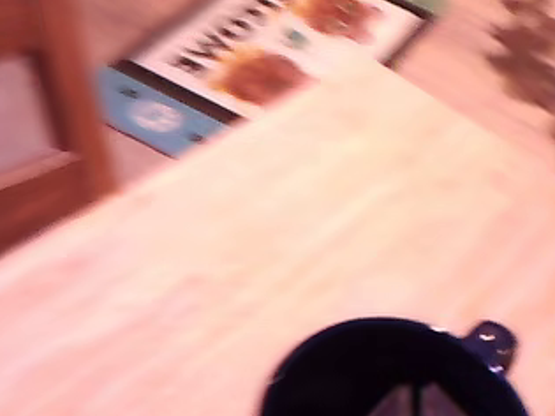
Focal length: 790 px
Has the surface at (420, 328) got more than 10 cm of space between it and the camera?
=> yes
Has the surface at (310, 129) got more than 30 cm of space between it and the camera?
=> yes
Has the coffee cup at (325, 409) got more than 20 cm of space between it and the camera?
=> yes
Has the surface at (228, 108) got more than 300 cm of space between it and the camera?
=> no
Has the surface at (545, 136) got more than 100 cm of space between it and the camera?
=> yes
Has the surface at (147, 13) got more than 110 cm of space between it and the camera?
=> yes
